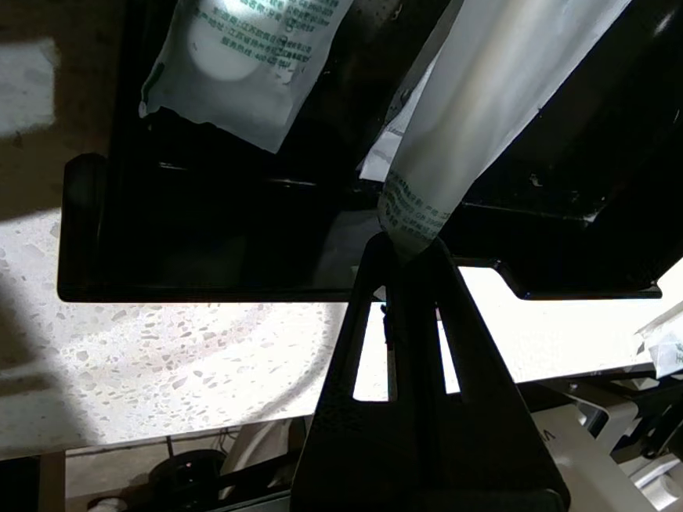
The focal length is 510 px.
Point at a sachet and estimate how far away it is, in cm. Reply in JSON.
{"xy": [244, 51], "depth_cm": 10.0}
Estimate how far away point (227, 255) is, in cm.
12.1
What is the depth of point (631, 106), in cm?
18.2
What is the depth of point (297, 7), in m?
0.098
